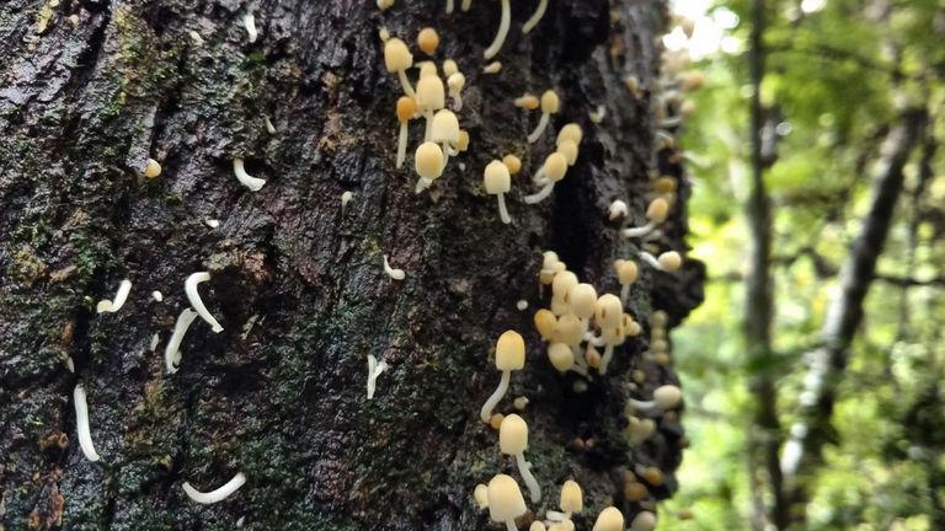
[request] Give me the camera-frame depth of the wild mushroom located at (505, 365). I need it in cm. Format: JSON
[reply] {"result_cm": 24.0}
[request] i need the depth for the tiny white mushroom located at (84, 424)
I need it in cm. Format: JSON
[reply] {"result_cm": 20.7}
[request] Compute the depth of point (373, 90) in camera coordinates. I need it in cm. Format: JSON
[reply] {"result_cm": 26.0}
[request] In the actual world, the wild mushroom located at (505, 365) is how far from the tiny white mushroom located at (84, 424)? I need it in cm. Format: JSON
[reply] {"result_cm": 11.0}
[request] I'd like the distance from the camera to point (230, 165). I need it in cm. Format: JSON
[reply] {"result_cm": 23.3}
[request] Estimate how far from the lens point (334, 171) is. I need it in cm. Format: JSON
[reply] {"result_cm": 24.6}
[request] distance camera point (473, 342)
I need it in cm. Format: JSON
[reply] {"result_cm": 25.4}
